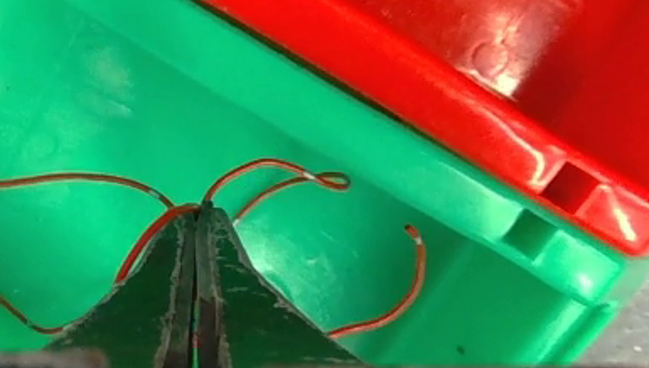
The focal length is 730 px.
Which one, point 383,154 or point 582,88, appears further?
point 582,88

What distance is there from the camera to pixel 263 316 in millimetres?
92

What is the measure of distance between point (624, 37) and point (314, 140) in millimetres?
110

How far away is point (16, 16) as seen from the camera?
0.176 metres

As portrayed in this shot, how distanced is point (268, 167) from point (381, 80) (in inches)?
3.38

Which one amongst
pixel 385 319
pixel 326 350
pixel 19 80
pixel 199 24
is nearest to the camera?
pixel 326 350

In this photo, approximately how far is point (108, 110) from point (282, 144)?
0.155ft

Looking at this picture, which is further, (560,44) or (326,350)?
(560,44)

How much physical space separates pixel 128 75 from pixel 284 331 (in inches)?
4.60

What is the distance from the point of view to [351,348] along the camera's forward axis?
0.216 m

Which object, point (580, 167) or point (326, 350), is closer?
point (326, 350)

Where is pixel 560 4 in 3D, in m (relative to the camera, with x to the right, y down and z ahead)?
(0.058, -0.045, 0.191)

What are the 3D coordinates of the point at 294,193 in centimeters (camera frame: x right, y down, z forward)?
(-0.9, 0.2, 20.0)

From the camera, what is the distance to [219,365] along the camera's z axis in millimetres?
75

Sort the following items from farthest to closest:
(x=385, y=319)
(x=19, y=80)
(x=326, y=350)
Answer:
1. (x=385, y=319)
2. (x=19, y=80)
3. (x=326, y=350)

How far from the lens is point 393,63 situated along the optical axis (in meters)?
0.115

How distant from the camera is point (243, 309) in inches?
3.70

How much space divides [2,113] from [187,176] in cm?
5.3

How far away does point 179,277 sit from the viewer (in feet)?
0.342

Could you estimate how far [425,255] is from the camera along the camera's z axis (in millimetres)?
207

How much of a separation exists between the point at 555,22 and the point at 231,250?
0.116 meters

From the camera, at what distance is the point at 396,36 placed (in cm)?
11.8

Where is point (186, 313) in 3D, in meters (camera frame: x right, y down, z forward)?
(-0.018, 0.016, 0.092)
